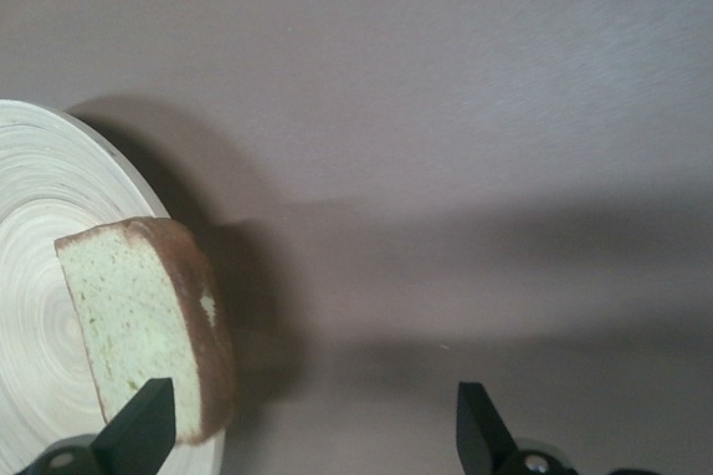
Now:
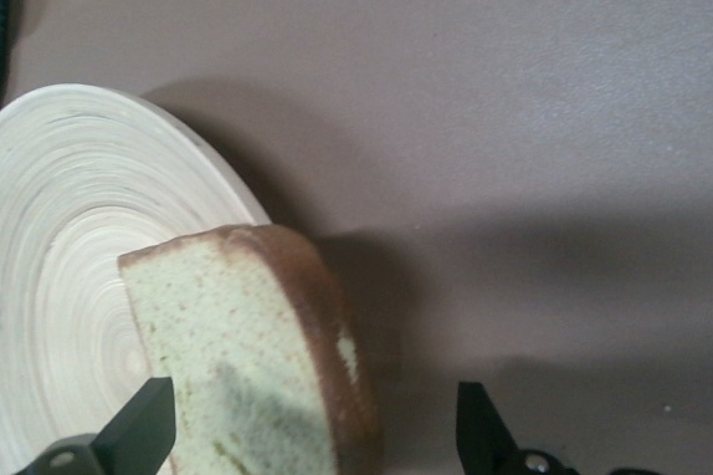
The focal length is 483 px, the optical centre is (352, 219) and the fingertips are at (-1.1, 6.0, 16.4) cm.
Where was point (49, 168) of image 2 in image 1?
out of view
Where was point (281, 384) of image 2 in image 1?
[166, 330]
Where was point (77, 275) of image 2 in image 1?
[21, 256]
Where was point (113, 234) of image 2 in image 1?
[51, 221]
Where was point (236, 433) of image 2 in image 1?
[142, 370]
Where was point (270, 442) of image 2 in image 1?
[162, 372]
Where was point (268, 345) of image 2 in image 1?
[157, 302]
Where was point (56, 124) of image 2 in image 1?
out of view
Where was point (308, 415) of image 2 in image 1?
[182, 349]
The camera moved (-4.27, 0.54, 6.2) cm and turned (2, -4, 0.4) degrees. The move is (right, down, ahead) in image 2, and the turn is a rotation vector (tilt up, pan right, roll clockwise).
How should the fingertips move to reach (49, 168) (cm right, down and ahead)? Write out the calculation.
Match in image 1: out of view, so can't triangulate
Depth ≈ 25.7 cm
Right of the camera ≈ -16.3 cm
Down from the camera ≈ -2.8 cm
Offset = (right, down, depth) - fingertips = (-16.3, -2.8, 25.7) - (-1.1, 6.0, 16.4) = (-15.2, -8.8, 9.3) cm
Between the fingers? no
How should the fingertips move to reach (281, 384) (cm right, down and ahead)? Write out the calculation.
Match in image 1: (166, 330)
Lens distortion: small
Without the rotation = (166, 330) rotated by (-2, 4, -0.4) degrees = (203, 346)
Disparity in x = 203 - 281 = -78 px
Pixels from centre = 203 - 352 = -149 px
Depth = (focal length · move right - pixels from centre · move ahead) / disparity = (483 · (-4.27) - (-149) · 6.2) / (-78) = (-2062.41 - (-923.8)) / (-78) = -1138.61 / (-78) = 14.6 cm
Right of the camera = (x - centre x) · depth / focal length = (281 - 352) · 14.6 / 483 = -2.1 cm
Down from the camera = (y - centre y) · depth / focal length = (384 - 219) · 14.6 / 483 = 5.0 cm
Offset = (right, down, depth) - fingertips = (-2.1, 5.0, 14.6) - (-1.1, 6.0, 16.4) = (-1.0, -1.0, -1.8) cm
Between the fingers? maybe
